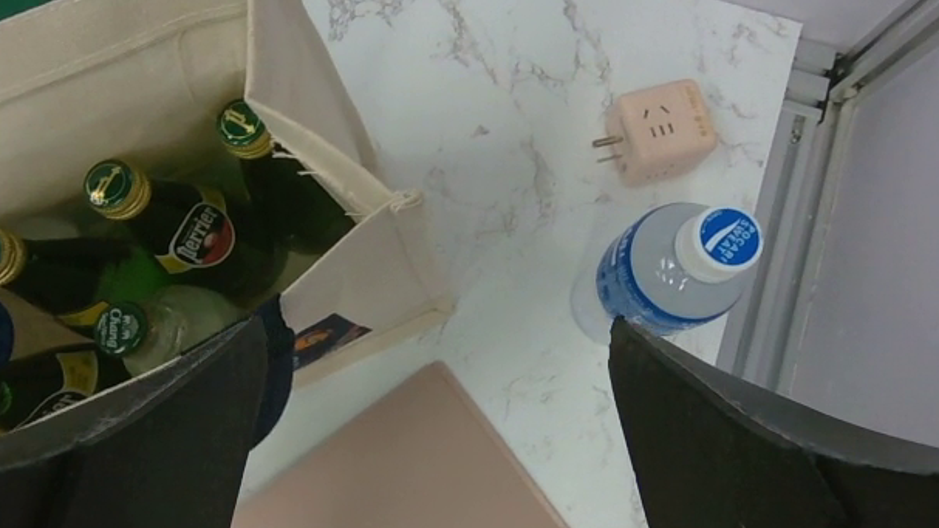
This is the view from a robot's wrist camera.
Q: Would you agree or disagree that, from the camera's view, the peach plug adapter is not on the gripper's right?
A: disagree
Q: After a vertical cut through the gripper's center, which piece, right or left, should I keep to get rid of the blue Pocari Sweat bottle at <675, 270>?
A: left
Q: Which side of the dark bottle cap at <115, 185> is its near side to the gripper, right or left, as the camera sees it?
A: right
Q: Which side of the gripper, from the camera's view, would a correct description put the dark bottle cap at <115, 185> on, left or right?
A: left
Q: If you push the peach plug adapter sideways from its left side, as seen from the camera, does it move toward the gripper or away from the gripper?
A: away from the gripper
Q: If a background remover erased everything farther away than the nearer of the dark bottle cap at <115, 185> and the peach plug adapter, would the dark bottle cap at <115, 185> be erased?
A: no
